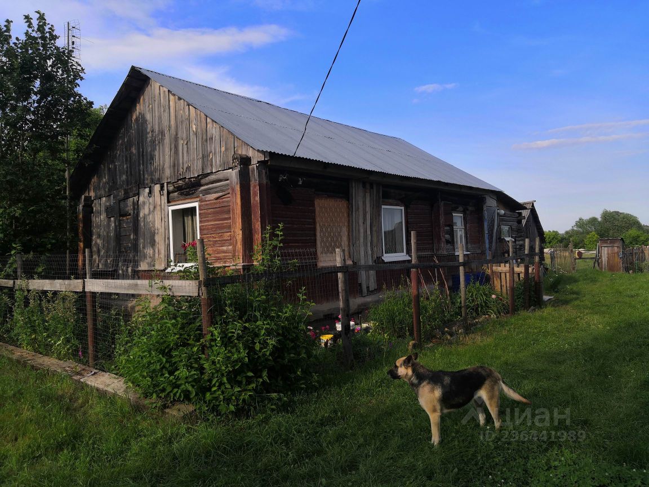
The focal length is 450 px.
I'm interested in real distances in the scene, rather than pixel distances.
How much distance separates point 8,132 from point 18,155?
1.92 ft

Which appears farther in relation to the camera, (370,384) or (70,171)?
(70,171)

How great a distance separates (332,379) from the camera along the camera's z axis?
525 centimetres

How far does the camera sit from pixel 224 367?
414cm

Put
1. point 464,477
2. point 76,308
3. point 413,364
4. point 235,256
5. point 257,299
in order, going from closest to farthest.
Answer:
point 464,477 < point 413,364 < point 257,299 < point 76,308 < point 235,256

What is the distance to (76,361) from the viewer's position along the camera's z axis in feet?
21.0

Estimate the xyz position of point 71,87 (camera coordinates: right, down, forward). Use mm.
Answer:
(-5921, -3663, 10453)

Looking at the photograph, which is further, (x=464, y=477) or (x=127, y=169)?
(x=127, y=169)

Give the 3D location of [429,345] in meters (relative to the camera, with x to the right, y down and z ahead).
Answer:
(1.62, 1.58, 6.93)

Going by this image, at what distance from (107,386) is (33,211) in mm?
7227

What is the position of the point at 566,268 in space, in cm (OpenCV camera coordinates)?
(1116, 113, 2058)

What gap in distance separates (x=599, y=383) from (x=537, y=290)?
587cm

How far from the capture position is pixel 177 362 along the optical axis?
14.1 ft

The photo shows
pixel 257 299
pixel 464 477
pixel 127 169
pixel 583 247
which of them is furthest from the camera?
pixel 583 247

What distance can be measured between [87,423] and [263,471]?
6.54 feet

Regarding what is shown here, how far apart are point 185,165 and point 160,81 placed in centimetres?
228

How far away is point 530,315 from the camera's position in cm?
919

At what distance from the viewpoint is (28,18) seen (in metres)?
9.79

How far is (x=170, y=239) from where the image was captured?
9938 mm

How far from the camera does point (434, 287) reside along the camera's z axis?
38.4ft

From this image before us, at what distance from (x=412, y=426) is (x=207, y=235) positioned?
6.42m

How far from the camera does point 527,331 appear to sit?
778 cm

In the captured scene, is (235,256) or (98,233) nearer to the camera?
(235,256)
